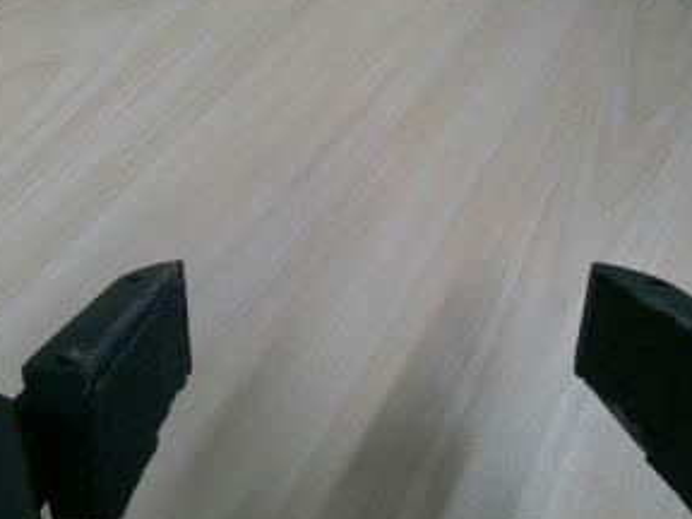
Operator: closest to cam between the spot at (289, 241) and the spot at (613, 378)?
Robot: The spot at (613, 378)
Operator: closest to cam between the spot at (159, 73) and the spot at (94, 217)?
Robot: The spot at (94, 217)
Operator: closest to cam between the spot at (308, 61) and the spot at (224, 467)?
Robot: The spot at (224, 467)
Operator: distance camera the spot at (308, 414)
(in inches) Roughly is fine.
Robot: ~5 in
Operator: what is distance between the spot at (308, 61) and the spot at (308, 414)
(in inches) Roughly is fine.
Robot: ~5 in
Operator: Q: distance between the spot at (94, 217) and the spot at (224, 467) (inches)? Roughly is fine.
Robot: ~3 in
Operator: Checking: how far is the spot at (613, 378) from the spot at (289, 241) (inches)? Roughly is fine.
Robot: ~3 in
